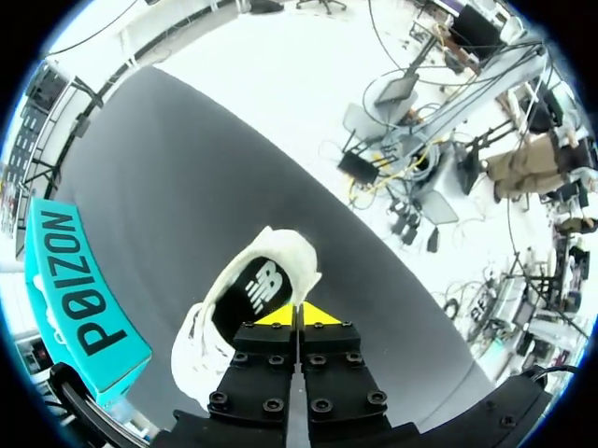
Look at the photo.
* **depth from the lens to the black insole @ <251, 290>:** 8 in
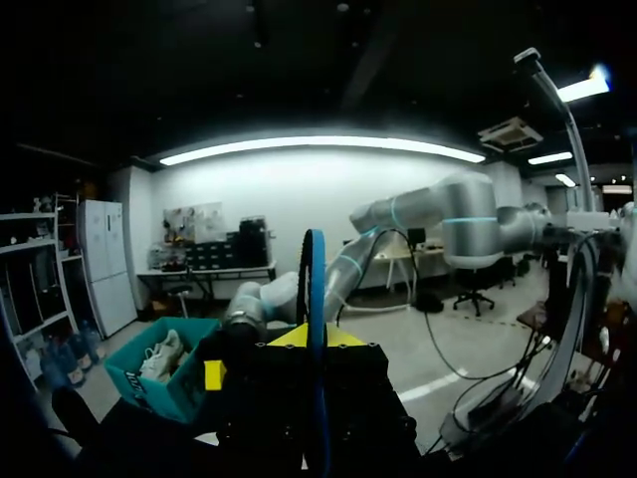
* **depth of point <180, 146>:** 99 in
